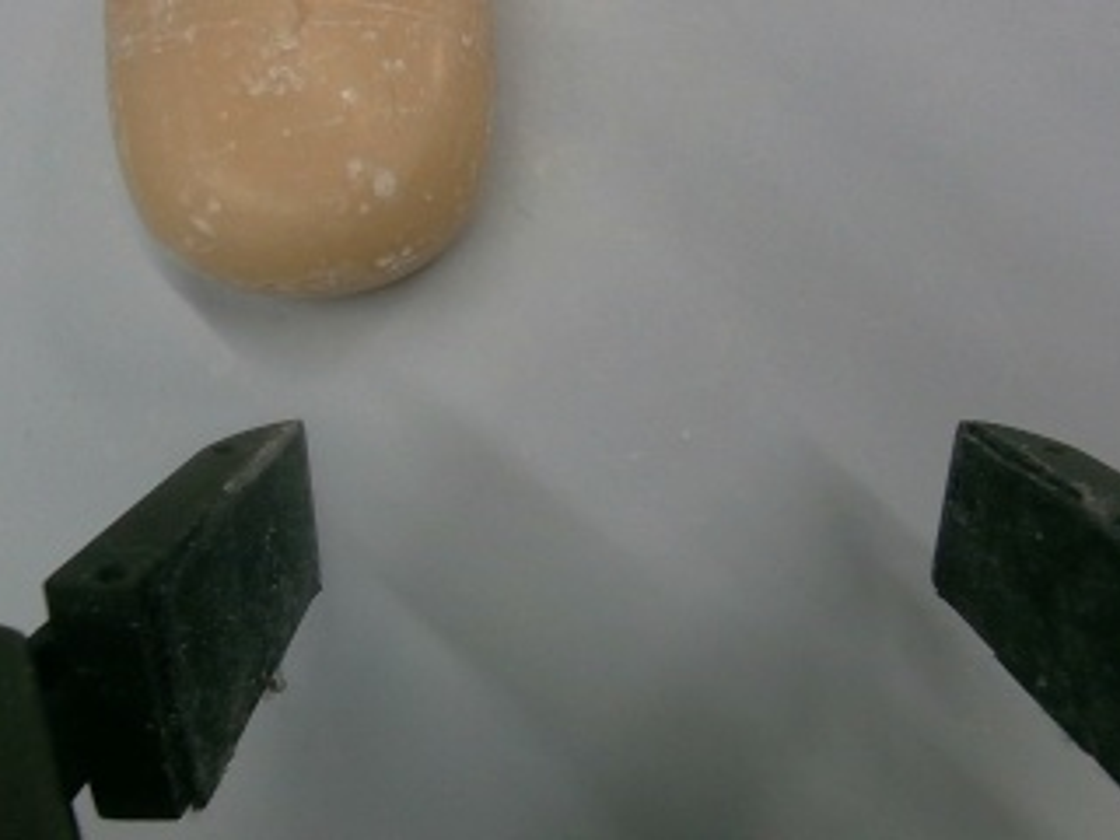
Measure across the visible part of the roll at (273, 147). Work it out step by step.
Actual span ≈ 5.1 cm
Opposite edges: (117, 147), (484, 147)
Span in the image = 484 - 117 = 367 px
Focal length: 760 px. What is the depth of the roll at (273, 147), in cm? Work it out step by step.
Depth = focal length * actual span / span in the image = 760 * 5.1 / 367 = 10.6 cm
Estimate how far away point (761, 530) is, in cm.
11.5
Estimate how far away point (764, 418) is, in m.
0.119
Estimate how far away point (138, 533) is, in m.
0.067
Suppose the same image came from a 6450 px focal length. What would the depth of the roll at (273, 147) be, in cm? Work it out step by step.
Depth = focal length * actual span / span in the image = 6450 * 5.1 / 367 = 89.6 cm
